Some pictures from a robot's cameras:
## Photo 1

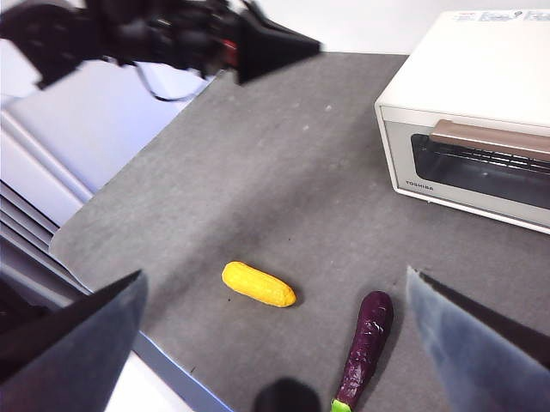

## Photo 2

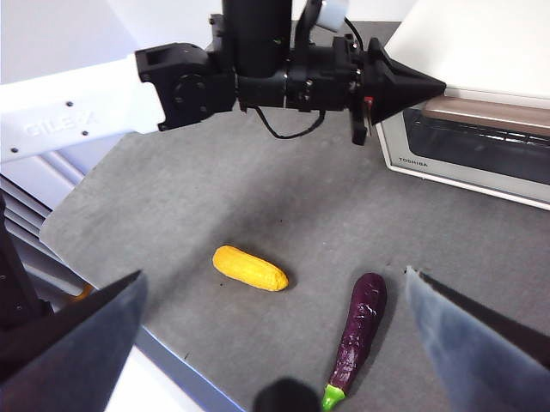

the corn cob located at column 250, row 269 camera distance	22 inches
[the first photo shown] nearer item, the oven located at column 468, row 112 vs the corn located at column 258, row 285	the oven
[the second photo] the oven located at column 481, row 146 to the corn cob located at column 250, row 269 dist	13 inches
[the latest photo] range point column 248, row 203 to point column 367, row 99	14 inches
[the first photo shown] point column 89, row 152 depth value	60 inches
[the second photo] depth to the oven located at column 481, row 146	18 inches
